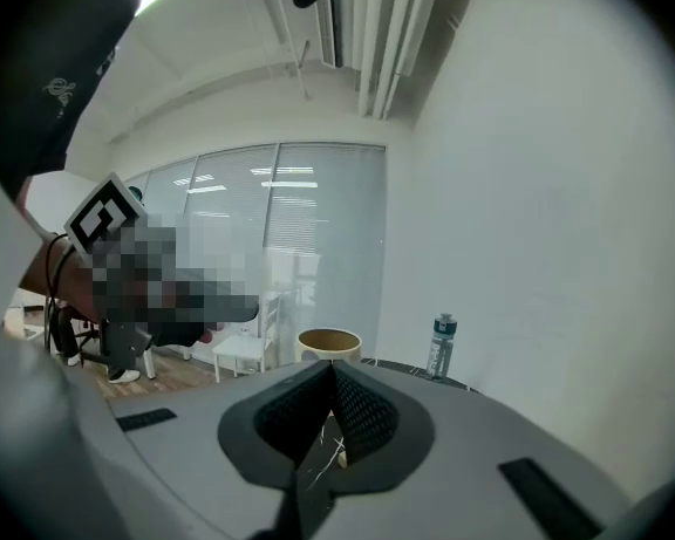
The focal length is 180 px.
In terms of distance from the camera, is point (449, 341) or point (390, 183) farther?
point (390, 183)

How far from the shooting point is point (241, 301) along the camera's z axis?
147mm

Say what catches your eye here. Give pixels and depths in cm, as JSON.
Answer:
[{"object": "container", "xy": [329, 343], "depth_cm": 54.5}]

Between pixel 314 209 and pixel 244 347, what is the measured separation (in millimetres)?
1334

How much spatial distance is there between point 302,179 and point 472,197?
4.574 feet

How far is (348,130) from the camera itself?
1.52 metres

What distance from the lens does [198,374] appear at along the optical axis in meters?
1.32

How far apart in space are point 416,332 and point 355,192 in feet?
4.18

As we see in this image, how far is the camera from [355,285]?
1517mm

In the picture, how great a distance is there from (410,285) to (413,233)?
44.1cm

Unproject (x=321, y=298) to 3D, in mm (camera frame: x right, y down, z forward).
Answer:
(-138, 246, 1531)

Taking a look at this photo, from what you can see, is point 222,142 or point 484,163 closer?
point 484,163

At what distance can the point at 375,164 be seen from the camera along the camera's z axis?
1538mm

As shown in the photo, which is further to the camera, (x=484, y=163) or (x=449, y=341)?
(x=484, y=163)

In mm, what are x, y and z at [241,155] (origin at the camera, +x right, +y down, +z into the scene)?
(-1028, -1250, 1593)

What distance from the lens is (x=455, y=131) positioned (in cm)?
81.5

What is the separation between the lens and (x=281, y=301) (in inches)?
60.85

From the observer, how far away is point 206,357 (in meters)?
1.55
